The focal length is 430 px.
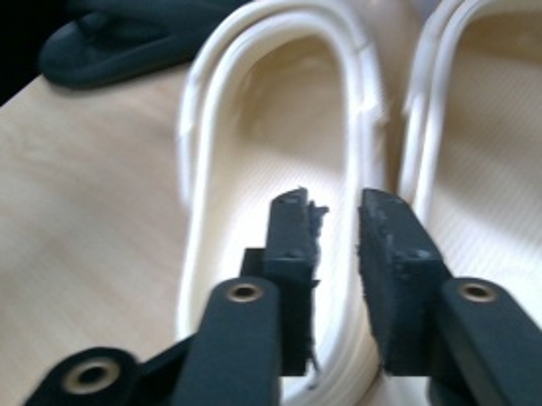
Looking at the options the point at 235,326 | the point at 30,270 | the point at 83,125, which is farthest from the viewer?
the point at 83,125

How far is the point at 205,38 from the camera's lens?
354 mm

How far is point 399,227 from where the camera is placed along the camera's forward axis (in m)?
0.08

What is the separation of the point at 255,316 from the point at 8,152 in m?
0.40

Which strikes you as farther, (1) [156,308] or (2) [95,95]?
(2) [95,95]

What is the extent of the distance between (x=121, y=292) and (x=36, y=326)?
5.7 cm

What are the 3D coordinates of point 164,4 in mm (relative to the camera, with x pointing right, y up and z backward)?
(-85, 160, -352)

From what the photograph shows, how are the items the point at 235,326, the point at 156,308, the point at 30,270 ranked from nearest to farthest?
the point at 235,326, the point at 156,308, the point at 30,270

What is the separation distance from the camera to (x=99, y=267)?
0.910ft

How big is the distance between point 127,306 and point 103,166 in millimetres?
128

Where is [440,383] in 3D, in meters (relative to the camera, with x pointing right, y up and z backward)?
(0.029, -0.031, -0.071)

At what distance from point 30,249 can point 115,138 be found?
103mm

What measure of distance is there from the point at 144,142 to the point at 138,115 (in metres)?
0.04

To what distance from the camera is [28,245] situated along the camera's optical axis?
1.023 ft

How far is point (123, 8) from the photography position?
367 millimetres

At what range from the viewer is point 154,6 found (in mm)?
355

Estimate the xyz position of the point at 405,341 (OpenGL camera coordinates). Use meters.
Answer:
(0.024, -0.025, -0.076)

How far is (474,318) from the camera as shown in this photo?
0.06 metres

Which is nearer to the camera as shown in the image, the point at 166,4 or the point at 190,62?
the point at 166,4

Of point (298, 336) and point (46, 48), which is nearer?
point (298, 336)

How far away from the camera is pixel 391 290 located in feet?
0.25

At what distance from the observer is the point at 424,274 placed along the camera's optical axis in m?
0.07

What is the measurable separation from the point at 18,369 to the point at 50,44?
32.5cm
